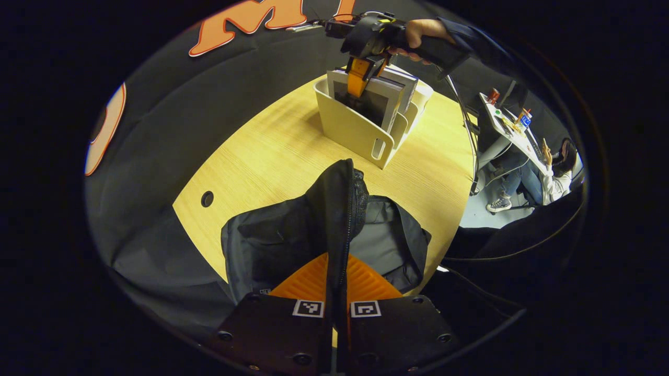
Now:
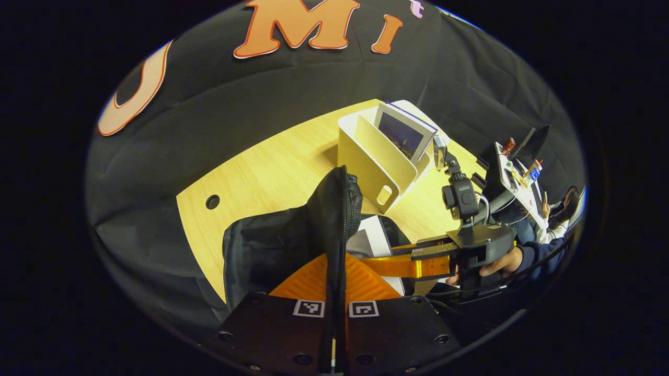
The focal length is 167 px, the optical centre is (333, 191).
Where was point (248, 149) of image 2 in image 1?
[229, 137]
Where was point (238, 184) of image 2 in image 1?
[227, 174]
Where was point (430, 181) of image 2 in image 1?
[424, 130]
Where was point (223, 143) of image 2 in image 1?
[203, 138]
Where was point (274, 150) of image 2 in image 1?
[256, 132]
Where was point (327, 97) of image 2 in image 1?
[297, 70]
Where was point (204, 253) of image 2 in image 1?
[213, 253]
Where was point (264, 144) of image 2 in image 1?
[244, 128]
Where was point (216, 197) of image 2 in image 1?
[210, 193]
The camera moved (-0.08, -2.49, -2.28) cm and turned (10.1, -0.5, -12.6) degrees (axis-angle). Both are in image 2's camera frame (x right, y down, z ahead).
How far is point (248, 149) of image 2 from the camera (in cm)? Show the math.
In image 1: (229, 137)
Lens distortion: too large to triangulate
Estimated depth ~ 55.5 cm
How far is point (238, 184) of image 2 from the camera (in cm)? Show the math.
In image 1: (227, 174)
Lens distortion: too large to triangulate
Estimated depth ~ 46.9 cm
